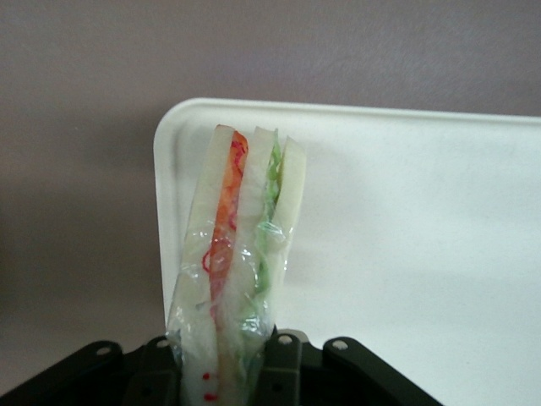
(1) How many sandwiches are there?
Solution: One
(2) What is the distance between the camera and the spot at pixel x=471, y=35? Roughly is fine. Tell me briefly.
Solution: 20 cm or so.
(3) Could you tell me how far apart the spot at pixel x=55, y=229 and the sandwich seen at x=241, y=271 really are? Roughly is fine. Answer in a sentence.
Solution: It's about 20 cm.
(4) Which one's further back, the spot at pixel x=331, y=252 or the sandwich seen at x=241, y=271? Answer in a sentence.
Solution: My answer is the spot at pixel x=331, y=252.
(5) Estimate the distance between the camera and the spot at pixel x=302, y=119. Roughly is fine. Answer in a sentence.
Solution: The camera is 22 cm from the spot at pixel x=302, y=119.
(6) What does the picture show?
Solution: A wrapped sandwich with white bread and red and green fillings sits at the edge of a white tray on a grayish-brown surface, with black gripper jaws at the bottom.
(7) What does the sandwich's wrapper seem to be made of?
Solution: Clear plastic film
